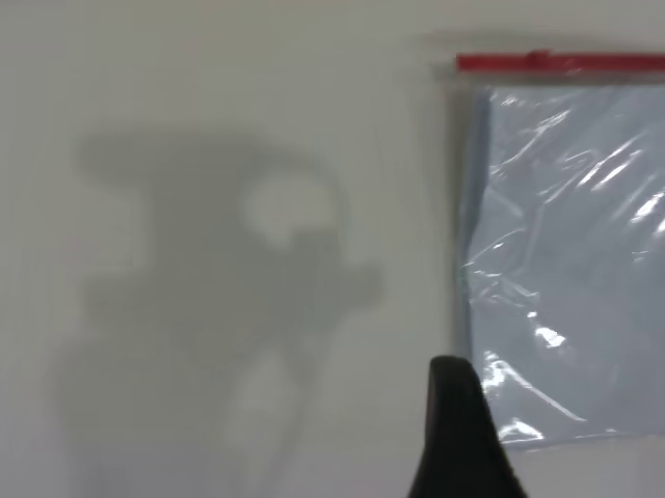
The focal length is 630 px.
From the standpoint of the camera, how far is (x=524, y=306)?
0.382m

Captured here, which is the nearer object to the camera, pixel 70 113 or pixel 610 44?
pixel 70 113

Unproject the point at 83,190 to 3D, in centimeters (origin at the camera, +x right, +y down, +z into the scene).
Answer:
(-13.2, -3.4, 33.1)

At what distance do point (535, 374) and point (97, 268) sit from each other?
259 mm

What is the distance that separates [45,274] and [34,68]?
0.342 feet

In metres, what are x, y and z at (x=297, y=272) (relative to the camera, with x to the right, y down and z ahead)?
(-0.024, 0.009, 0.355)

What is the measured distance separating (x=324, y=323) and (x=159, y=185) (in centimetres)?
11.7

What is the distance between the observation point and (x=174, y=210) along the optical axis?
1.116ft

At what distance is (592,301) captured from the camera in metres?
0.391

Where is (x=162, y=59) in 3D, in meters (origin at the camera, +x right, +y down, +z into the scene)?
(-0.093, -0.103, 0.336)

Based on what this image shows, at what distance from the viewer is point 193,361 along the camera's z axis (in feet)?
1.140

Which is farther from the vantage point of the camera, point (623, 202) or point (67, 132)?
point (623, 202)

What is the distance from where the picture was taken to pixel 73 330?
1.096 ft

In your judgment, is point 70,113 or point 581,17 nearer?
point 70,113

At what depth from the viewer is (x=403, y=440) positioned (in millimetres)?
374

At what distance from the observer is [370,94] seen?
1.174 ft

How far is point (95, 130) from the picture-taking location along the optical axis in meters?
0.331

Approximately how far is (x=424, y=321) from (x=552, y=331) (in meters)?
0.081

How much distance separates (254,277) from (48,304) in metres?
0.105

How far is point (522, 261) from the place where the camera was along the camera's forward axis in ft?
1.243
